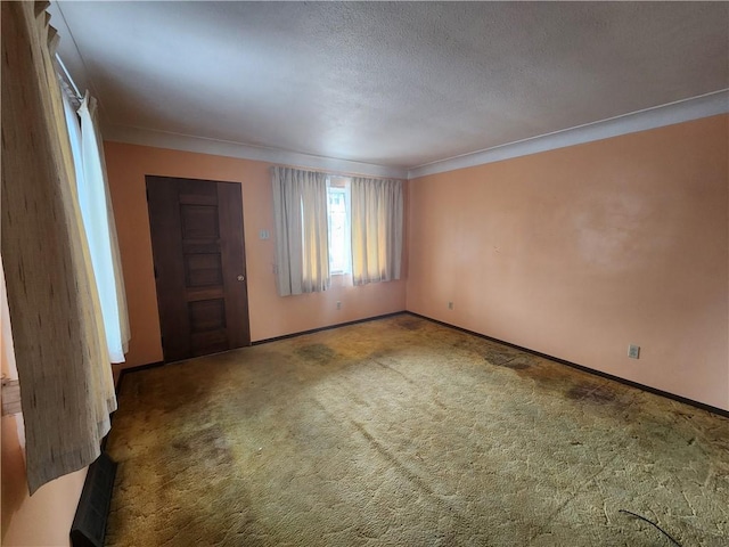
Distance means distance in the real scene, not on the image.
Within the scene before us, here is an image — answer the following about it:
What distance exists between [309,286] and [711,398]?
3.94 meters

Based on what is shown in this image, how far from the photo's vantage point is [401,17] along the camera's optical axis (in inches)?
56.6

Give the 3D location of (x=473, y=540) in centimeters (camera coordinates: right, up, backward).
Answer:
(51, -124, -144)

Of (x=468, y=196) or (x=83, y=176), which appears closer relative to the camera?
(x=83, y=176)

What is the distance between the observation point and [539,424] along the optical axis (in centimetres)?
231

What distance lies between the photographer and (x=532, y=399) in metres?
2.64

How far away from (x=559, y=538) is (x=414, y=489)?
0.70 meters

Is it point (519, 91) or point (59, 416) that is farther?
point (519, 91)

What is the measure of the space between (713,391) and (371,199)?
395cm

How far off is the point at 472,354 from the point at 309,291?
2.17 metres

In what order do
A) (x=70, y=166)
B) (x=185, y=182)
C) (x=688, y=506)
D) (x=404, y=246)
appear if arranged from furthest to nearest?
(x=404, y=246) > (x=185, y=182) > (x=688, y=506) > (x=70, y=166)

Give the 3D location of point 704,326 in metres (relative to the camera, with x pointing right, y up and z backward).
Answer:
(2.67, -0.42, -2.43)

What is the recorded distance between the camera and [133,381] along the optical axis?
2977mm

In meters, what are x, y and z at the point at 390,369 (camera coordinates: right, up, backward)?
(0.27, -1.00, -3.22)

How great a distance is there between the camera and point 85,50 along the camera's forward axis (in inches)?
65.9

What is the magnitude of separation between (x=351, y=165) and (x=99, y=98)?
8.99 feet

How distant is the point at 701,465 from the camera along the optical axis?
1.91 m

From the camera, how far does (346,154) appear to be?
3.96m

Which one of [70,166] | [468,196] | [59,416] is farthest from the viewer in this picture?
[468,196]

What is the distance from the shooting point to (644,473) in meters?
1.84

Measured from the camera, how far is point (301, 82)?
2.03 m

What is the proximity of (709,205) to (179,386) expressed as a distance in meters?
4.63

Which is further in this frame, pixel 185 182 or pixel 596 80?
pixel 185 182
